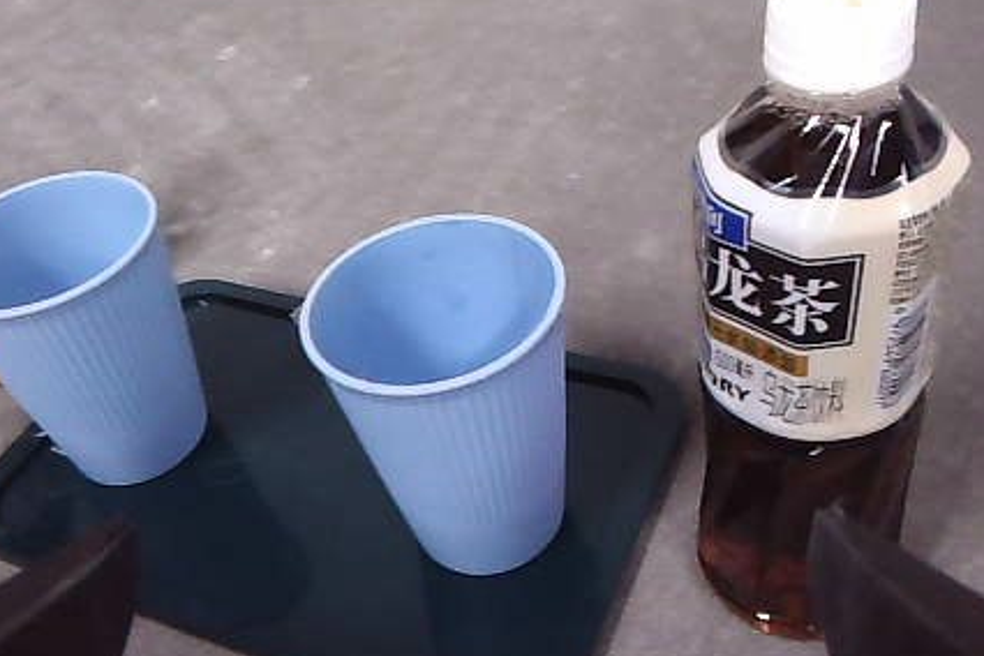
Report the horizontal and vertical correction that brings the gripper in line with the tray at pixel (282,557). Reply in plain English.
The offset is 2.8in to the left and 6.1in down.
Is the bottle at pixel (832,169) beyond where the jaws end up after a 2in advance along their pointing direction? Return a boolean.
true
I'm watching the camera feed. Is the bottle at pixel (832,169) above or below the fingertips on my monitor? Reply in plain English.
In the image, the bottle at pixel (832,169) is above the fingertips.
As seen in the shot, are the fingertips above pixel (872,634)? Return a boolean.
True.
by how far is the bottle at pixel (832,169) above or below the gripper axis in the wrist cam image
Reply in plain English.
It's 0.7in up.
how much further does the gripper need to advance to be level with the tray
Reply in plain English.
Around 8.6in forward.
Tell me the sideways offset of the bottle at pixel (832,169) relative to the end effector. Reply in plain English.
Probably 3.0in to the right.
